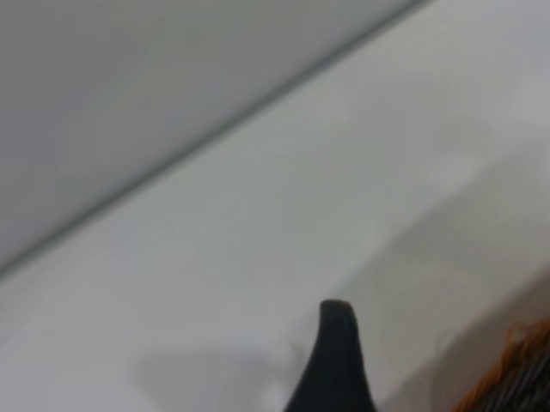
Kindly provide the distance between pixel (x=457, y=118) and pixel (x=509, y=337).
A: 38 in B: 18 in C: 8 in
C
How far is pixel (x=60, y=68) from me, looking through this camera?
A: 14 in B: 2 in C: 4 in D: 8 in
A
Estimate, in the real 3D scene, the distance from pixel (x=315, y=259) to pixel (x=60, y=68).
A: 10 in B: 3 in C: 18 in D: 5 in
A
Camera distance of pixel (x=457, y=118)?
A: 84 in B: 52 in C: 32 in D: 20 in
D
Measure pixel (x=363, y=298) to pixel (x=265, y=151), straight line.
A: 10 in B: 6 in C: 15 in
B
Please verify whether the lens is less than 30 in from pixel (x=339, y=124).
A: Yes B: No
A
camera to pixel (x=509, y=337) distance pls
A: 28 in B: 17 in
B
